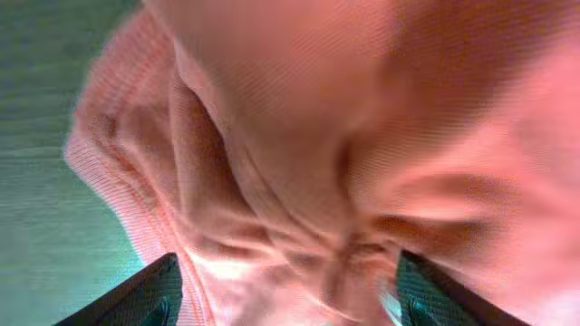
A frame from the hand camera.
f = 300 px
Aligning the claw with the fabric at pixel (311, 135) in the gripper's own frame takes 1 cm to the right and 4 cm up.
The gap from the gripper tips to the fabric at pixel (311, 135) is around 4 cm.
